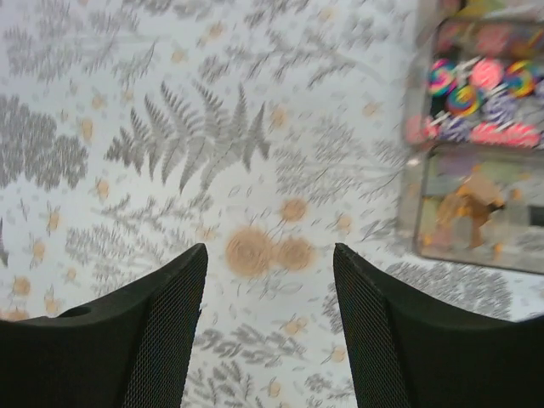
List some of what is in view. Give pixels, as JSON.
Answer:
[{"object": "clear box", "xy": [422, 205]}]

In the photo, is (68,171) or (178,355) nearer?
(178,355)

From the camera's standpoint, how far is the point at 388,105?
0.279m

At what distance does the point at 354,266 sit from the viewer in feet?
0.369

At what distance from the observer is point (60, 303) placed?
0.329m

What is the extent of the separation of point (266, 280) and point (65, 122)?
0.243 m

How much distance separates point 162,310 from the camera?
0.296ft

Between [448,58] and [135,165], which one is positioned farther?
[135,165]

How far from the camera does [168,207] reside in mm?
309

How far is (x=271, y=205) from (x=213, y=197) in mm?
53

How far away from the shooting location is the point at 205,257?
0.144 m

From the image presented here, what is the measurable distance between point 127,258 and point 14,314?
0.140 meters

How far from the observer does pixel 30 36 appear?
317 millimetres

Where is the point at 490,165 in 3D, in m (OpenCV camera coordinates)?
(0.177, -0.034, 0.268)

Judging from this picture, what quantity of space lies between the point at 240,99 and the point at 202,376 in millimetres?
259

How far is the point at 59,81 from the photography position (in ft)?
1.035

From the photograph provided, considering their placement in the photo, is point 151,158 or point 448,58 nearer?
point 448,58

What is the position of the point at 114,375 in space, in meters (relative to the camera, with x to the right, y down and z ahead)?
(-0.031, 0.032, 0.064)
